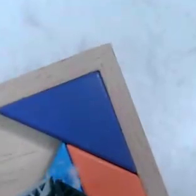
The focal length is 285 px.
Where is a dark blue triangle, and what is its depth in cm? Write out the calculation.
Position in the image: (71, 112)
Edges: (66, 142), (97, 71)
Size in pixels = √((97 − 66)² + (142 − 71)²) = 77 px
True size ≈ 3.4 cm
Distance from the camera = focal length × true size ÷ size in pixels = 285 × 3.4 ÷ 77 = 12.6 cm
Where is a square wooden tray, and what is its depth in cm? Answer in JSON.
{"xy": [128, 110], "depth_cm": 12.7}
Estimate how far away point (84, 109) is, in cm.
12.5
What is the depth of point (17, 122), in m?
0.13
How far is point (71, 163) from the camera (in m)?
0.12
